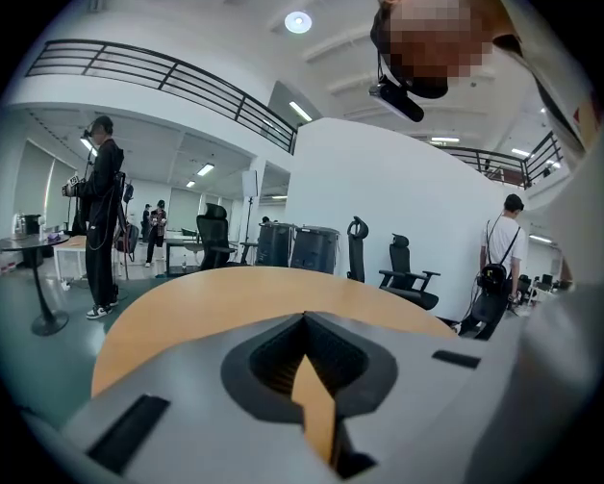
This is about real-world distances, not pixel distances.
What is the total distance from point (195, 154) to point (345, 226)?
389.4cm

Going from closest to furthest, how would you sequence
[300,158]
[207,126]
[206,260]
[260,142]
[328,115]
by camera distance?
[206,260]
[207,126]
[260,142]
[300,158]
[328,115]

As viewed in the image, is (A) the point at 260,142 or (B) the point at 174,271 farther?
(A) the point at 260,142

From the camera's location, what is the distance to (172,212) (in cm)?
439.6

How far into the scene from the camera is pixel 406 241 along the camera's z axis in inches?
70.20

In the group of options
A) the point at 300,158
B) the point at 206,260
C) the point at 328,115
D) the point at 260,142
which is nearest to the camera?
the point at 206,260

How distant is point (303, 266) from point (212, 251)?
1.22 m

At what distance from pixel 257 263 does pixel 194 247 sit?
1132mm

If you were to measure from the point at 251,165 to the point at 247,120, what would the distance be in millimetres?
969

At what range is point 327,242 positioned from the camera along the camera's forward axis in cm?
200.8

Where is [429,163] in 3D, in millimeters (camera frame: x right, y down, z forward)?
(2055, -1279, 1711)

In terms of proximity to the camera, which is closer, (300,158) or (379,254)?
(379,254)

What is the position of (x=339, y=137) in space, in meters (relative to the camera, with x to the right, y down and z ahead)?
(0.785, -2.248, 2.654)

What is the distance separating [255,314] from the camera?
38.4cm

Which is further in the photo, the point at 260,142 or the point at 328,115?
the point at 328,115

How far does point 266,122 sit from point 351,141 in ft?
6.73

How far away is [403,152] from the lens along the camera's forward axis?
193.6 centimetres

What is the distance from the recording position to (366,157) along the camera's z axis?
2.31 meters

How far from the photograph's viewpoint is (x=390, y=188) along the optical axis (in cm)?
209.5

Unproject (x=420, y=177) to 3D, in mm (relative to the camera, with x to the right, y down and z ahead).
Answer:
(1888, -1029, 1809)

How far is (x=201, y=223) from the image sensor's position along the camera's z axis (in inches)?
55.04

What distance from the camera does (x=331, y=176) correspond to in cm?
273.8

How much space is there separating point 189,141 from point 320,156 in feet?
9.37
